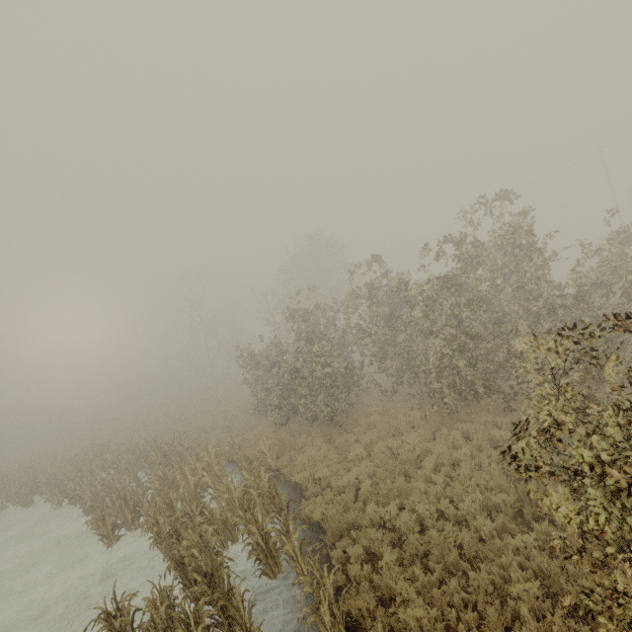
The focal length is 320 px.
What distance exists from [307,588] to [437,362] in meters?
7.79

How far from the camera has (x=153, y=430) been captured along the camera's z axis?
27641 millimetres

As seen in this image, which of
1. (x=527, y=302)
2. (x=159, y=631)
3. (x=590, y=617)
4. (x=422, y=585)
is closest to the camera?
(x=590, y=617)

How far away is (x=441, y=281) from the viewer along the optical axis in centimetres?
1107

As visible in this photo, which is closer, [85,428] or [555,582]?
[555,582]

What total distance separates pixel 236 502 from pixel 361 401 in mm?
8792

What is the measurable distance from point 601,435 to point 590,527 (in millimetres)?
1216

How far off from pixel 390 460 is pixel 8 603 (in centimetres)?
1446

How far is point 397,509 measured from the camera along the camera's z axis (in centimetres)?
825

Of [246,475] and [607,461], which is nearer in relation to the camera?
[607,461]

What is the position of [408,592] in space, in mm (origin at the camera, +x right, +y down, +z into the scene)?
(1630, 4872, 5578)

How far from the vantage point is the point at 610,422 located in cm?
311

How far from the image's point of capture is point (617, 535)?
3.47 meters

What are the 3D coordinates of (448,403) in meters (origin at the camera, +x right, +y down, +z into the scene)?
(4.85, 3.19, 11.53)

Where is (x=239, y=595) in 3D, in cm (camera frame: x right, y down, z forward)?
(-160, 586, 661)

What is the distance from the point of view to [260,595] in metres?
7.48

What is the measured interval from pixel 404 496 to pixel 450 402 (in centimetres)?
386

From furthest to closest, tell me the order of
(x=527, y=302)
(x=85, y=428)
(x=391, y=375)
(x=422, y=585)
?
(x=85, y=428) > (x=391, y=375) > (x=527, y=302) > (x=422, y=585)

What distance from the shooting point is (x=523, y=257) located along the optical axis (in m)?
11.3

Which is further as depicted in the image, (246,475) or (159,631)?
(246,475)
